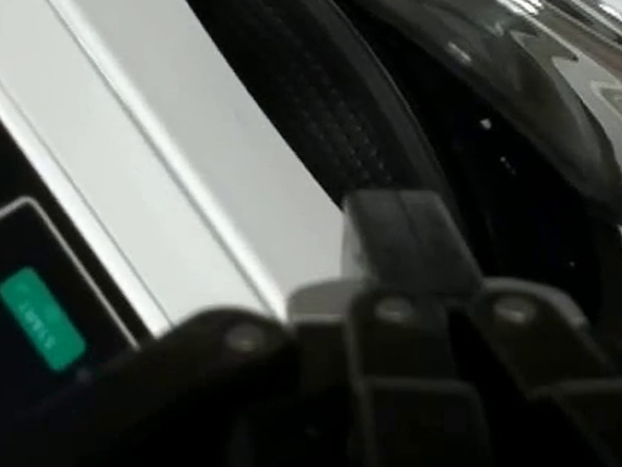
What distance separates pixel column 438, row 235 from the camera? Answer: About 15.5 cm
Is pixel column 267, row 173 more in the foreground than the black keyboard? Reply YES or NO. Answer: Can't see any black keyboard
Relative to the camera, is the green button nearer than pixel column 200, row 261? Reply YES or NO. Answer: YES
